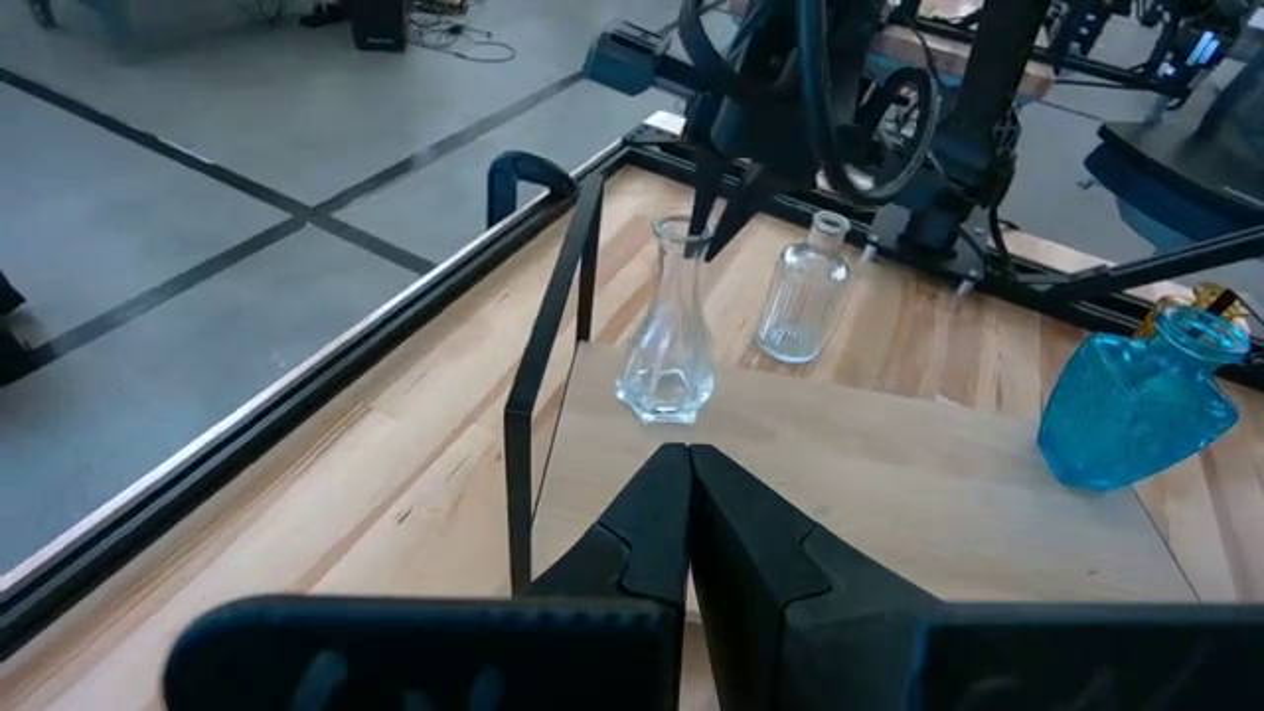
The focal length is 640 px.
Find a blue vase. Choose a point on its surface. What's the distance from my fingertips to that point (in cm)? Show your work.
Where the fingertips would meet: at (695, 472), depth ≈ 11.0 cm
Blue vase: at (1138, 407), depth ≈ 38.5 cm
Ahead = object depth - fingertip depth = 38.5 - 11.0 = 27.5 cm
Right of the fingertips ≈ 29.6 cm
Down from the fingertips ≈ 1.0 cm
Straight-line distance = √(ahead² + right² + down²) = √(27.5² + 29.6² + 1.0²) = 40.4 cm
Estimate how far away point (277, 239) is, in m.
1.990
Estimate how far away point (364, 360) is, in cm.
48.6
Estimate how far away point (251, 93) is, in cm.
269.6
